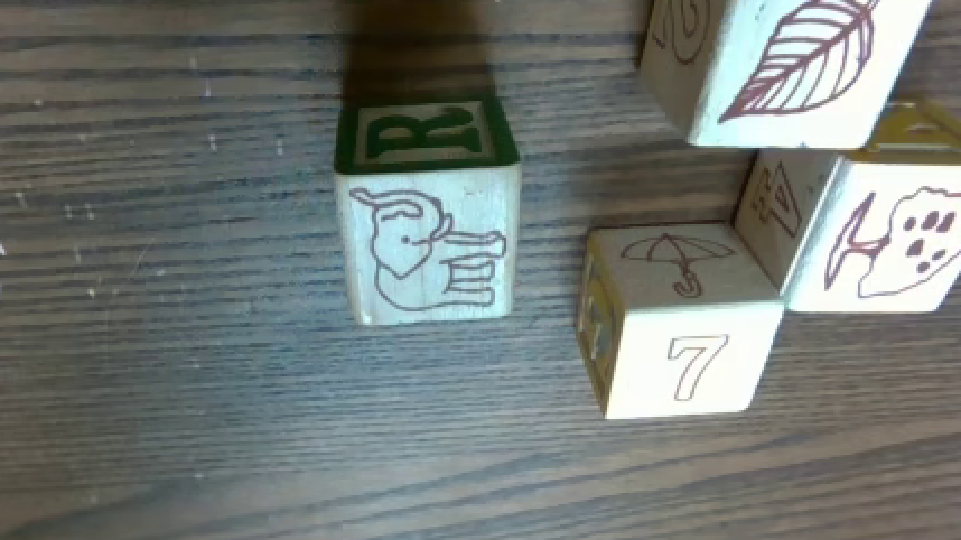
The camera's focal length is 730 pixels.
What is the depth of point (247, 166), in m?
0.14
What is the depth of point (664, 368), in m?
0.14
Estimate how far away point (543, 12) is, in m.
0.13
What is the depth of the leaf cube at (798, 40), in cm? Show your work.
Physical size ≈ 3.8 cm
Edges: (648, 40), (912, 40)
Size in the image = 912 − 648 = 264 px
Depth = focal length × physical size ÷ size in the image = 730 × 3.8 ÷ 264 = 10.5 cm
